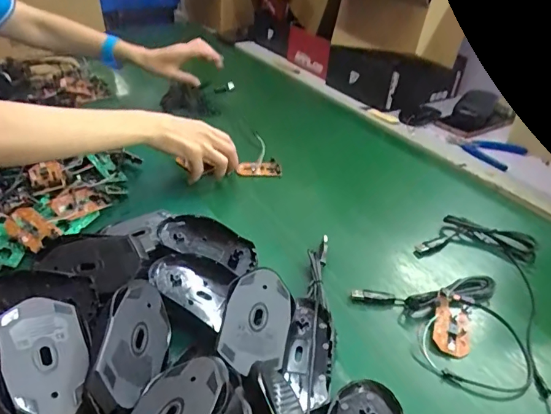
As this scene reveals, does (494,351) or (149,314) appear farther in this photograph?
(494,351)

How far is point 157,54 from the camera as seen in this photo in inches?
34.67

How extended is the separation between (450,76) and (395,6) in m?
0.188

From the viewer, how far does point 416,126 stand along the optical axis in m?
0.838

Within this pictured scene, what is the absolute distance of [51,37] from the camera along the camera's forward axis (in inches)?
36.75

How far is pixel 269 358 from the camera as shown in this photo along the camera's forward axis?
0.377 metres

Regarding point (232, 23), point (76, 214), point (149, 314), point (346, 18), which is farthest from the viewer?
point (232, 23)

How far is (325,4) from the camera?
978mm

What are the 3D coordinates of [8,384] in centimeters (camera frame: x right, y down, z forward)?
(-18.7, 12.4, 31.2)

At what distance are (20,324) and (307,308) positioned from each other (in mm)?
250

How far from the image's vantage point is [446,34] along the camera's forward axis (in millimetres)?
826

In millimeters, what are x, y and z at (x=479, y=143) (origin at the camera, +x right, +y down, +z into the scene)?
(369, -115, 803)

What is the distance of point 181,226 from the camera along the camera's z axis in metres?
0.506

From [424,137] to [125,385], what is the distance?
663 millimetres

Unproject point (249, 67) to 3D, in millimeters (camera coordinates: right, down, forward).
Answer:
(-69, -371, 1180)

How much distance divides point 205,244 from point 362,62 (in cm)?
59.1

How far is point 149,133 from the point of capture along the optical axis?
0.571 m

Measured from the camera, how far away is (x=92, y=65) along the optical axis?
0.933 metres

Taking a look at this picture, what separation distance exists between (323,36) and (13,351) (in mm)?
915

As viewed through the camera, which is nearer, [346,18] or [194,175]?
[194,175]

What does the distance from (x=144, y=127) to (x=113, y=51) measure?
39.7cm

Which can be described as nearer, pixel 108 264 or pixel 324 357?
pixel 324 357

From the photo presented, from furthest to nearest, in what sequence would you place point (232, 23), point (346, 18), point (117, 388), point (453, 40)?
1. point (232, 23)
2. point (346, 18)
3. point (453, 40)
4. point (117, 388)
